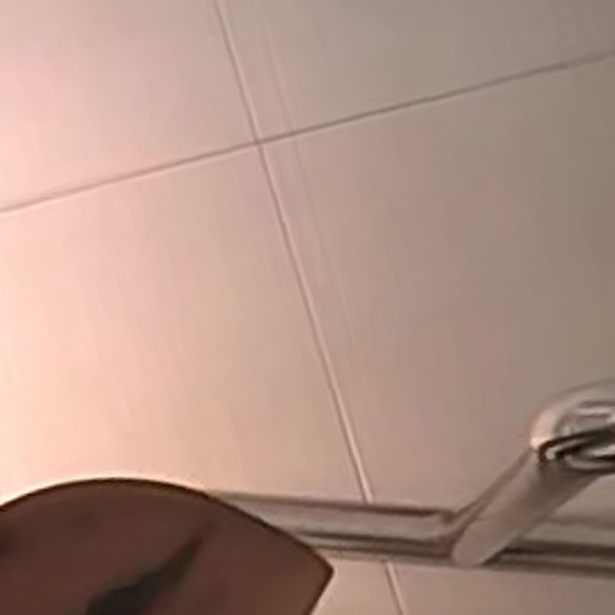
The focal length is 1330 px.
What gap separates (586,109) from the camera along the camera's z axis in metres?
1.319

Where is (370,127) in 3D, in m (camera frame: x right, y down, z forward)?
(0.061, -0.177, 1.313)

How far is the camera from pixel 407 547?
115.0 centimetres

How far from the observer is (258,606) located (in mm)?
526

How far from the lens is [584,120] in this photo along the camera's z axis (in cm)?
132.1

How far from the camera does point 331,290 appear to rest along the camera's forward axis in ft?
3.985

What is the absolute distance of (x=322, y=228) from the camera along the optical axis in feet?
4.134

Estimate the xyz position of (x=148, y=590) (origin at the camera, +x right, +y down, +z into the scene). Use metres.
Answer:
(-0.064, 0.113, 0.524)

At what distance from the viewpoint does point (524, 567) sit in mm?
1173

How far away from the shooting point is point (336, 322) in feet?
3.950

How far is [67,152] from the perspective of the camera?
1.453 m

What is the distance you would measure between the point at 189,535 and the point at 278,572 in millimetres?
39

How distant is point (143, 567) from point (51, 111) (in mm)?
992

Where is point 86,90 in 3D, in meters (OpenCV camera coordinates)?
(-0.244, -0.238, 1.450)
